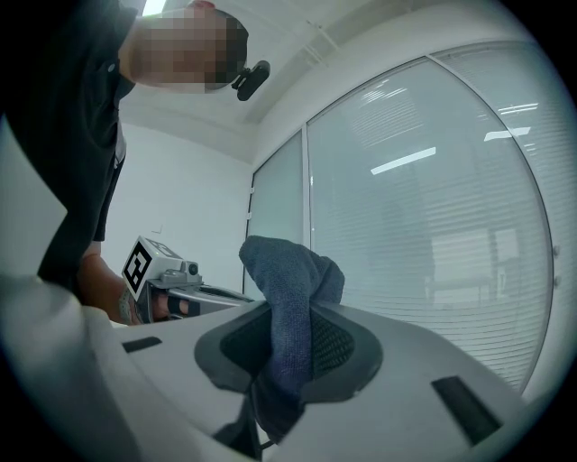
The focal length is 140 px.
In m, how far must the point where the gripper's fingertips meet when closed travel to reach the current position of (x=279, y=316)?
0.03

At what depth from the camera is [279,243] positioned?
0.10 metres

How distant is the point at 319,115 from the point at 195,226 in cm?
148.4

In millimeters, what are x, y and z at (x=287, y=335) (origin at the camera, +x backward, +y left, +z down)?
(-72, 1, 65)

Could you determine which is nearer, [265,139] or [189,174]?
[189,174]

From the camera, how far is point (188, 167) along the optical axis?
1207mm

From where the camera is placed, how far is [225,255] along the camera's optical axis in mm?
1347

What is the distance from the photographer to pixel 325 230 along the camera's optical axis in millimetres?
718

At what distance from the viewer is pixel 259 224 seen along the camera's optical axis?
1.32 m

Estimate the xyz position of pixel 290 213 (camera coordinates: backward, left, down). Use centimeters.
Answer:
(-97.7, -1.1, -12.4)

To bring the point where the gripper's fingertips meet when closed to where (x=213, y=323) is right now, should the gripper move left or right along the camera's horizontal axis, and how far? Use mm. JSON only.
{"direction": "left", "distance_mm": 34}

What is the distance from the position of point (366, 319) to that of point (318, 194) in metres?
0.79

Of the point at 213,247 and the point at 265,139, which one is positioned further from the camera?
the point at 265,139

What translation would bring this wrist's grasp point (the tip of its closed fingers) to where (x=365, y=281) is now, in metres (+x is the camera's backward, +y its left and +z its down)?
(-0.399, -0.325, 0.158)

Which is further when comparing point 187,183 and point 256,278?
point 187,183

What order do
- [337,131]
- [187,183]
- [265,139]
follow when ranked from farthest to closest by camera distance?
1. [265,139]
2. [187,183]
3. [337,131]

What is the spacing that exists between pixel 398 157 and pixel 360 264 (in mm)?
494

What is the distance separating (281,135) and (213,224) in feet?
3.80

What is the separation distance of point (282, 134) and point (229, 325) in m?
1.55

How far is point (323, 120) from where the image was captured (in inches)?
32.91

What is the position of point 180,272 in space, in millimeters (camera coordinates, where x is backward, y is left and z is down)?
(-153, 148, 58)

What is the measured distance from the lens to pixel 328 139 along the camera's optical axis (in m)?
0.78

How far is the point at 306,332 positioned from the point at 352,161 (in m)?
0.77

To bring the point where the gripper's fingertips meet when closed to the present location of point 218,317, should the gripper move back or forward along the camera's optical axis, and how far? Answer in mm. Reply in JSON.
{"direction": "back", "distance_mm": 39}

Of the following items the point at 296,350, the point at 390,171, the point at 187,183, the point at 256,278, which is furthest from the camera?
the point at 187,183

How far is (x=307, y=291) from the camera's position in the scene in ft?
0.31

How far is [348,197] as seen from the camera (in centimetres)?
63.4
